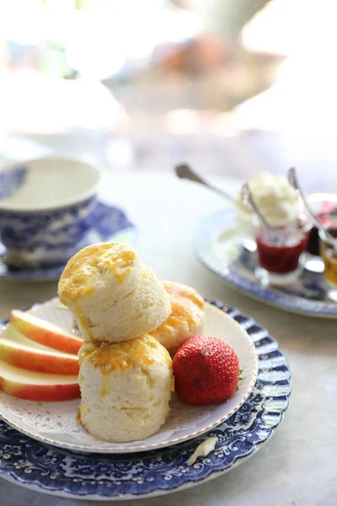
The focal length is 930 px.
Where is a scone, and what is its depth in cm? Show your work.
Location: (113, 293)
Edges: (66, 265), (160, 324)
Size in the image = √((160 - 66)² + (324 - 265)²) = 111 px
Actual size ≈ 6.2 cm
Distance = focal length · actual size / size in the image = 930 · 6.2 / 111 = 51.9 cm
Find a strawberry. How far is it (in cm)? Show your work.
Location: (205, 370)
Edges: (201, 404), (208, 336)
Size in the image = √((208 - 201)² + (404 - 336)²) = 68 px
Actual size ≈ 3.9 cm
Distance = focal length · actual size / size in the image = 930 · 3.9 / 68 = 53.3 cm
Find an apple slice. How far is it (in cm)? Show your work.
Location: (45, 332)
Edges: (10, 316), (79, 347)
Size in the image = √((79 - 10)² + (347 - 316)²) = 76 px
Actual size ≈ 4.9 cm
Distance = focal length · actual size / size in the image = 930 · 4.9 / 76 = 60.0 cm
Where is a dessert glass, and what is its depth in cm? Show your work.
Location: (281, 250)
Edges: (267, 284), (302, 213)
Size in the image = √((302 - 267)² + (284 - 213)²) = 79 px
Actual size ≈ 6.1 cm
Distance = focal length · actual size / size in the image = 930 · 6.1 / 79 = 71.8 cm
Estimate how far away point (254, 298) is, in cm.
69.1
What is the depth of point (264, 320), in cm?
67.1
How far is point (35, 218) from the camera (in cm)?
71.2
